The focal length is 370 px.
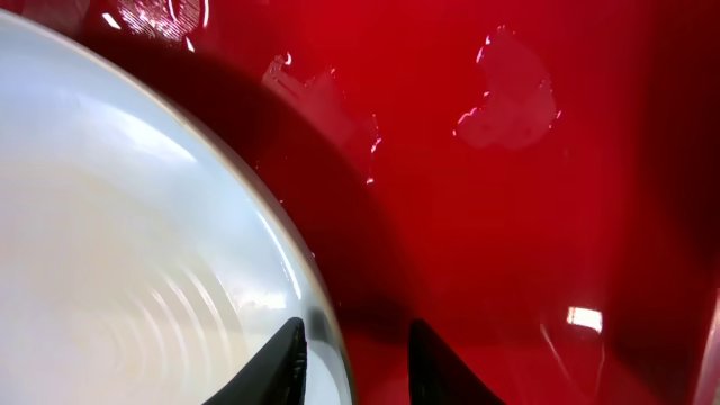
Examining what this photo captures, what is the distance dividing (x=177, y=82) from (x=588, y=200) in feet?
0.327

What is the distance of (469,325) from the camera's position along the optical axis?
0.314ft

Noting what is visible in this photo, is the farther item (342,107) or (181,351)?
(181,351)

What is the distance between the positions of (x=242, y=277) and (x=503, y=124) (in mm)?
75

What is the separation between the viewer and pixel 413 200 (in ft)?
0.288

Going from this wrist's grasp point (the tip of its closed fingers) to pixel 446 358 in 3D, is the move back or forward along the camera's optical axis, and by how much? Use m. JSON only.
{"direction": "back", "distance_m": 0.024}

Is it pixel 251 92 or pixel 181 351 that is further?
pixel 181 351

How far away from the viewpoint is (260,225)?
91 mm

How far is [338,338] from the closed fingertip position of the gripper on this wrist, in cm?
0.5

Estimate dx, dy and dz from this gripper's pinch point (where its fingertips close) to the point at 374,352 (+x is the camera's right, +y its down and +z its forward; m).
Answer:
(0.005, 0.008, 0.008)

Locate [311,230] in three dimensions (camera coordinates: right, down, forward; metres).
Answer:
(-0.012, 0.007, 0.094)

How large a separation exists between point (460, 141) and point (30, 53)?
103 millimetres

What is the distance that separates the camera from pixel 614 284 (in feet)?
0.282

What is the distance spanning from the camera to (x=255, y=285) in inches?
3.82

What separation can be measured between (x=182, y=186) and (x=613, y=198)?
0.333 feet

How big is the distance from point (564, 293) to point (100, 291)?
0.128 metres

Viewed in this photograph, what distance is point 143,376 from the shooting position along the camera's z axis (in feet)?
0.373

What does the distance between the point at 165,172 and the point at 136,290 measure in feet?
0.130

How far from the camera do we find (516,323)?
9.3cm

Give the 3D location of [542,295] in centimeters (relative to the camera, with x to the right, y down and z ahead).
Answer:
(4.6, 2.3, 9.0)

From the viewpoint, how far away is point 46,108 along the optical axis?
9.1cm

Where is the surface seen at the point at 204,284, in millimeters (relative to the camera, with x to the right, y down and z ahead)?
(-42, 23, 100)

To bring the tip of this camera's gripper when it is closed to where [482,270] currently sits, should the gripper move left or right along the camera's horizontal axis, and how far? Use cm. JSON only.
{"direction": "right", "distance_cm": 3.1}

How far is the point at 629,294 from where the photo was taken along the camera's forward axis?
0.085 m
